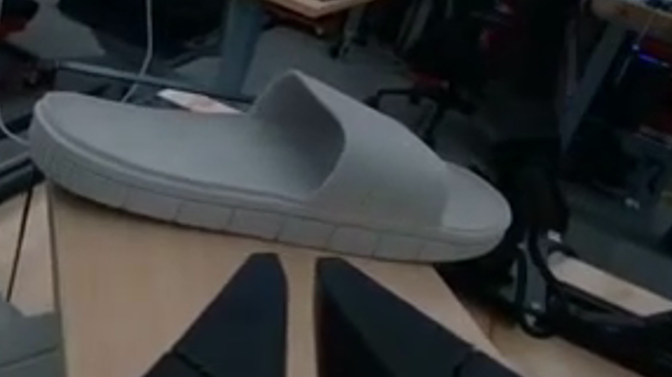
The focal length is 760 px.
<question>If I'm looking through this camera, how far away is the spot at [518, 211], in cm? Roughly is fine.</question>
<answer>Roughly 71 centimetres from the viewpoint.</answer>
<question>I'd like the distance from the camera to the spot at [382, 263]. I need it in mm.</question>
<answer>Somewhere near 401 millimetres.</answer>
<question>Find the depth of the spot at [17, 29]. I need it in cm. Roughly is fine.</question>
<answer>It's about 274 centimetres away.</answer>
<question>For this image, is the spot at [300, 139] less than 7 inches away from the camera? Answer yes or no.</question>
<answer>no</answer>
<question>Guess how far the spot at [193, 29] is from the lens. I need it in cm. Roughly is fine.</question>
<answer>257 centimetres.</answer>
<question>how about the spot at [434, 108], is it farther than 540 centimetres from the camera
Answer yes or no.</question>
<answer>no</answer>
